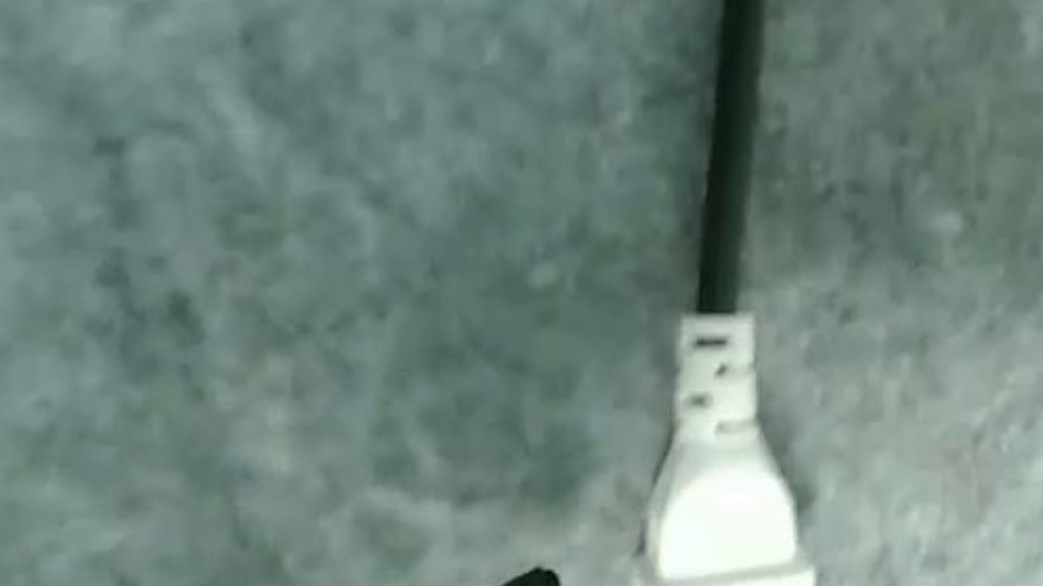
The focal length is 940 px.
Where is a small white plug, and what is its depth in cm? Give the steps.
Position in the image: (722, 536)
Edges: (647, 517), (786, 483)
Span in pixels = √((786 − 647)² + (517 − 483)²) = 143 px
Actual span ≈ 2.1 cm
Distance = focal length × actual span ÷ span in pixels = 940 × 2.1 ÷ 143 = 13.8 cm
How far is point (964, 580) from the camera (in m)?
0.154
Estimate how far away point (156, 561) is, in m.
0.124
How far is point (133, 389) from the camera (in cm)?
11.8
